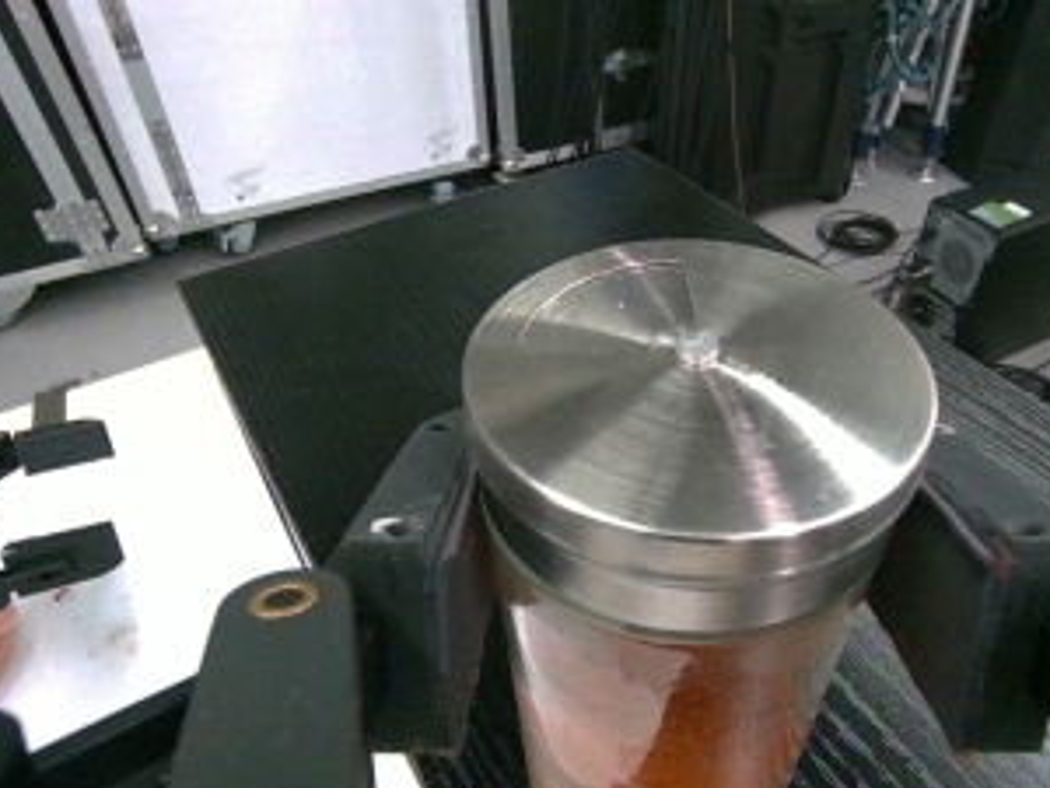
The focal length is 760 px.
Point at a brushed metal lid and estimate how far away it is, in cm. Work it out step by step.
Location: (701, 390)
Opposite edges: (470, 437), (929, 437)
Size in the image = 929 - 470 = 459 px
Real size ≈ 3.8 cm
Distance = focal length · real size / size in the image = 760 · 3.8 / 459 = 6.3 cm
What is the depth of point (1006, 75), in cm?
201.9
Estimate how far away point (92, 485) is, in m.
0.48
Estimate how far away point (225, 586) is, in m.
0.43
